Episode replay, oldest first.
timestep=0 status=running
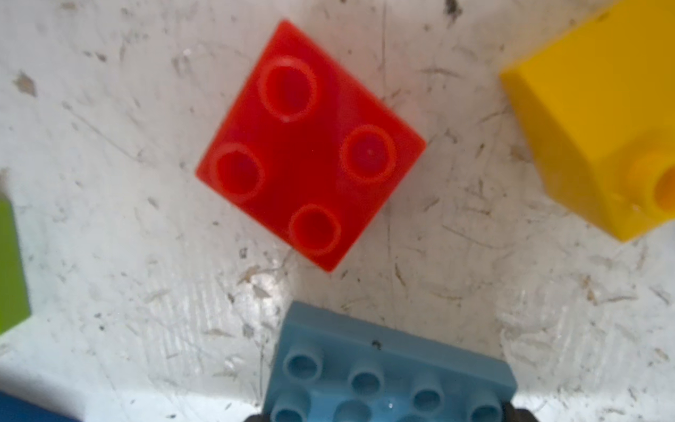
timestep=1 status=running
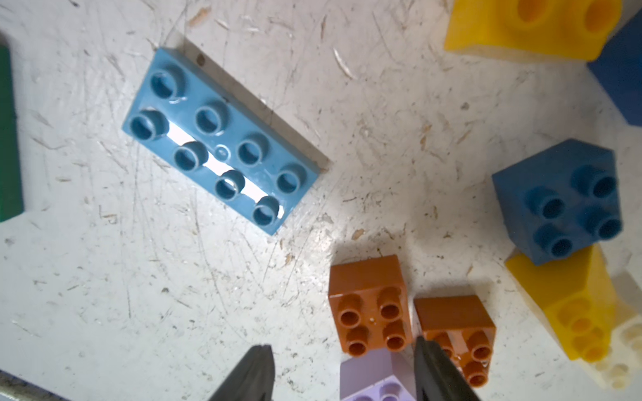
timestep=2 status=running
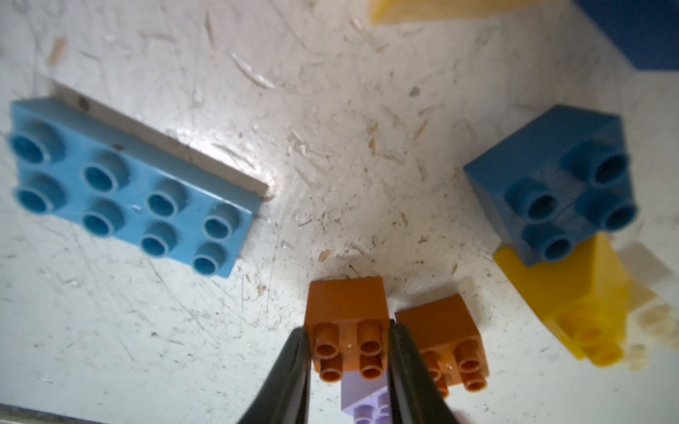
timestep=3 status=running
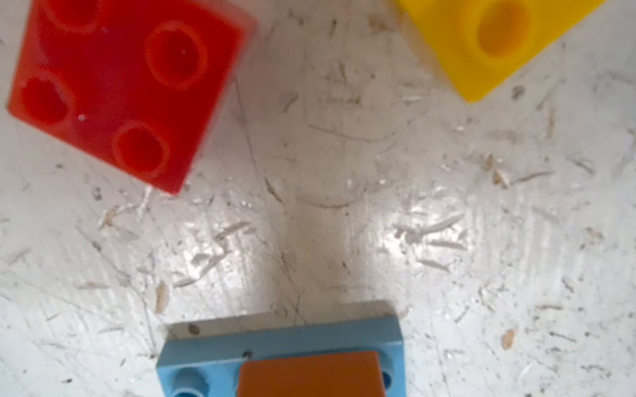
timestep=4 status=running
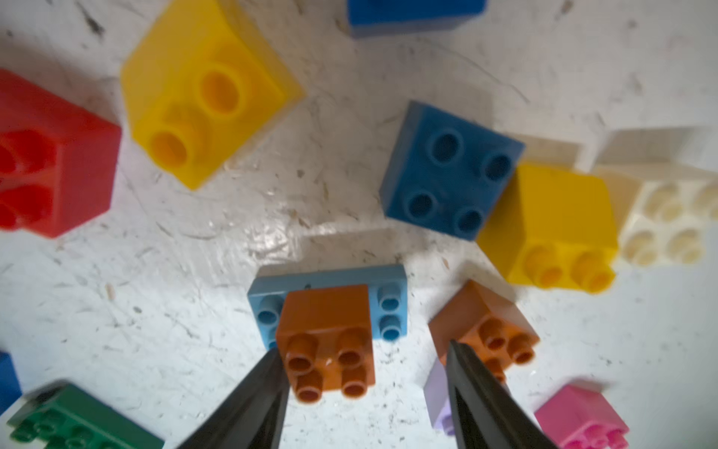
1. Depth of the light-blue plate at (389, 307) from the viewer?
10.2 centimeters
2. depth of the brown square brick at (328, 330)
8.3 centimeters
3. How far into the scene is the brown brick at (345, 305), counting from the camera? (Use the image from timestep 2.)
9.2 centimeters
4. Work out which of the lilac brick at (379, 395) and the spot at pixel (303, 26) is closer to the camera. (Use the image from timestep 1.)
the spot at pixel (303, 26)
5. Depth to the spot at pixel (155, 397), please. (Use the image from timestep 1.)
16.7 centimeters
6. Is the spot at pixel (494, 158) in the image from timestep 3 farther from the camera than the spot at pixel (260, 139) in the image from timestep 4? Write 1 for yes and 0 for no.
1
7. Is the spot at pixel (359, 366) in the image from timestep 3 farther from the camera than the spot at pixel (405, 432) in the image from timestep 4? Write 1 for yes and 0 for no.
0
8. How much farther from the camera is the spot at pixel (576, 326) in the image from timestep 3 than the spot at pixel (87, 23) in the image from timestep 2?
6.6 centimeters
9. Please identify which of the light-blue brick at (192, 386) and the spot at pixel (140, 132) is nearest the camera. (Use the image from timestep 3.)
the spot at pixel (140, 132)
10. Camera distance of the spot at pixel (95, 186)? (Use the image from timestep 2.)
6.7 centimeters
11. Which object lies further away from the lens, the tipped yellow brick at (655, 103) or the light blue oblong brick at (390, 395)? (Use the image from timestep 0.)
the light blue oblong brick
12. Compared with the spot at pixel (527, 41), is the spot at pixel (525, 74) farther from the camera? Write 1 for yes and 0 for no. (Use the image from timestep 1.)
1
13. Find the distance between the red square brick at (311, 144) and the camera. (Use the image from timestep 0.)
6.7 centimeters
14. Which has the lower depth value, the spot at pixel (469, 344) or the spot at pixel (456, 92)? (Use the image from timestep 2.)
the spot at pixel (456, 92)
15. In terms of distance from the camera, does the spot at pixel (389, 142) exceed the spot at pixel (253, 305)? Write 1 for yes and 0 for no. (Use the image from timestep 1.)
0
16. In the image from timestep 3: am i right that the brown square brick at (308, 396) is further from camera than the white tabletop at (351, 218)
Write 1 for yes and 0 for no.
0
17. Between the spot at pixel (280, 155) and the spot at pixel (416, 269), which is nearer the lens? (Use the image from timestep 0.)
the spot at pixel (280, 155)
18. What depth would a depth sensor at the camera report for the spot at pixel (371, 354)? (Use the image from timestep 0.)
8.7 centimeters
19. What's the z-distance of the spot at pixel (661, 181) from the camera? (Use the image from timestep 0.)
5.4 centimeters
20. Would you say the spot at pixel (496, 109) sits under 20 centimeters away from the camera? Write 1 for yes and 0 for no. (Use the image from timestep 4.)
1
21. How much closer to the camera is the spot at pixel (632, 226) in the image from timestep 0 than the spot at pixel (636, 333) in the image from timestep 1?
5.5 centimeters
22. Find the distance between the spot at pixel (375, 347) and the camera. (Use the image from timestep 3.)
11.0 centimeters
